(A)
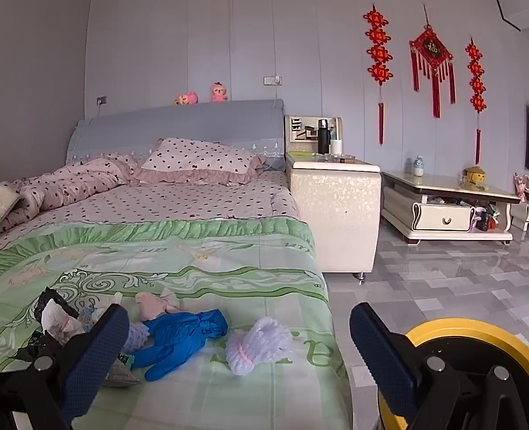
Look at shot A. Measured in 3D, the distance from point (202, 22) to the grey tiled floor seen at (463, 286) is 2.91 meters.
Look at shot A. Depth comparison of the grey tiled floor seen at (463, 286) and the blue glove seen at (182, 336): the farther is the grey tiled floor.
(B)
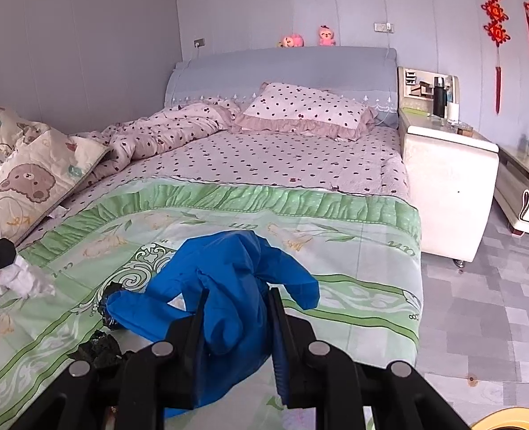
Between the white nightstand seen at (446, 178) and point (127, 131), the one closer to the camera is the white nightstand seen at (446, 178).
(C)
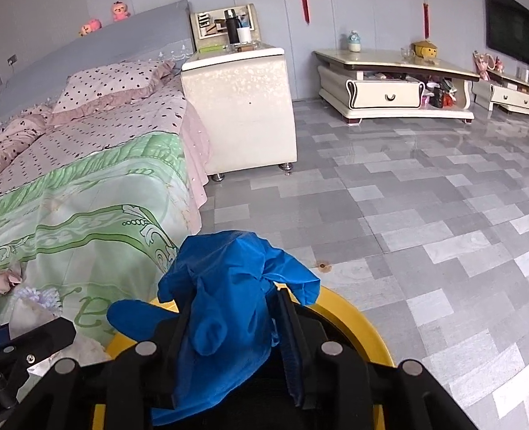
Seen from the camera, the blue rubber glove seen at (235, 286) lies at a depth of 0.10 meters.
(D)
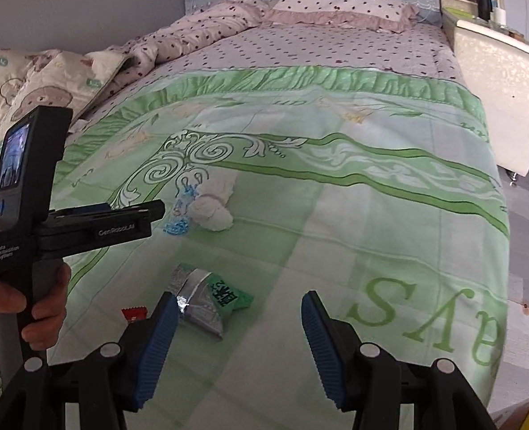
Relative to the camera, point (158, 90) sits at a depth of 0.75 meters.
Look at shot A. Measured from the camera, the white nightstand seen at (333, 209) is 1.30 meters away.
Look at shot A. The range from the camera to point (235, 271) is 0.53 meters.
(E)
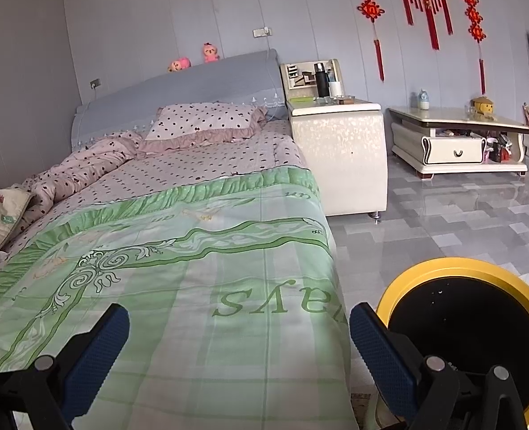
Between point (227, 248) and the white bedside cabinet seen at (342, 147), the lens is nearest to point (227, 248).
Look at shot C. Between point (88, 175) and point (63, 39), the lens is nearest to point (88, 175).
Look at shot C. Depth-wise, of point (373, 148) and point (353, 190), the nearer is point (353, 190).
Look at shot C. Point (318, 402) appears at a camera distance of 0.06 meters.
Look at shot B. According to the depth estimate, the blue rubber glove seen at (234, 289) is 0.10 meters from the camera.
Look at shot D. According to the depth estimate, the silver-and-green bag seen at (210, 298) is 0.20 meters from the camera.
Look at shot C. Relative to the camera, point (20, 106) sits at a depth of 1.47 meters.
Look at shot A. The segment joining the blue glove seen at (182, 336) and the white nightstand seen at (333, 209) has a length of 1.10 meters.
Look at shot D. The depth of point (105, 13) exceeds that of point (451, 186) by 1.04 meters.
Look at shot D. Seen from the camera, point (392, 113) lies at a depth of 0.41 meters.
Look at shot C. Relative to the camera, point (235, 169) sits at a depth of 1.34 meters.
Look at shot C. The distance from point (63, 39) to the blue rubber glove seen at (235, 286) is 2.69 meters.
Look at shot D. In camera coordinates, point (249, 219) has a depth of 0.31 meters.
